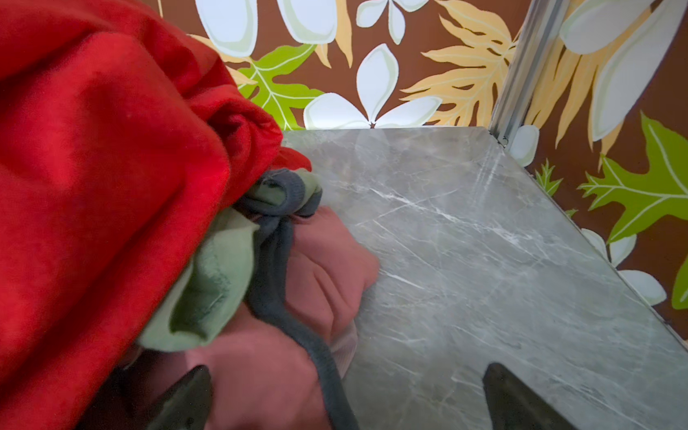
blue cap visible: No
